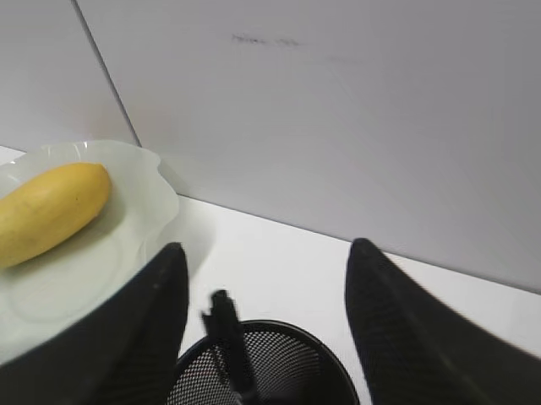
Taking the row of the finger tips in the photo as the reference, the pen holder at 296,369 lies below it.
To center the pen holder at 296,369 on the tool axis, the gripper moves 1.5 centimeters to the right and 10.0 centimeters down.
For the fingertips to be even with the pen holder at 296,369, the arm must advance 5.6 centimeters.
